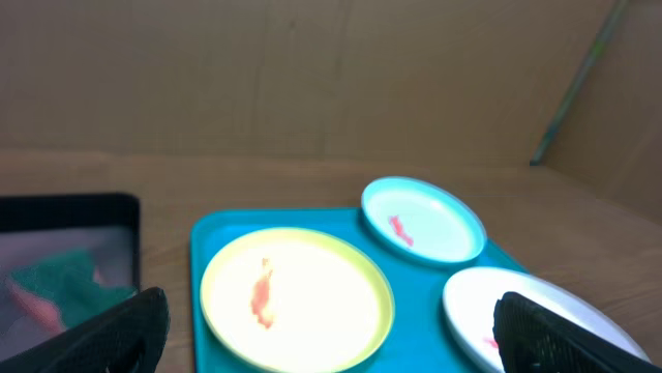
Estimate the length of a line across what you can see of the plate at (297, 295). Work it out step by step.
Physical span ≈ 18.4 cm
Edge pixels: (201, 299), (392, 299)
Apparent span = 392 - 201 = 191 px
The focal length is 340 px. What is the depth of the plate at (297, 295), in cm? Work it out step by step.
Distance from the camera = focal length * physical span / apparent span = 340 * 18.4 / 191 = 32.8 cm
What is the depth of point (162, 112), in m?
0.537
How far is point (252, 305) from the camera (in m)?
0.318
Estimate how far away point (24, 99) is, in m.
0.461
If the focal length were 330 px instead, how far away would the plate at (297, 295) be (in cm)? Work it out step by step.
Distance from the camera = focal length * physical span / apparent span = 330 * 18.4 / 191 = 31.8 cm
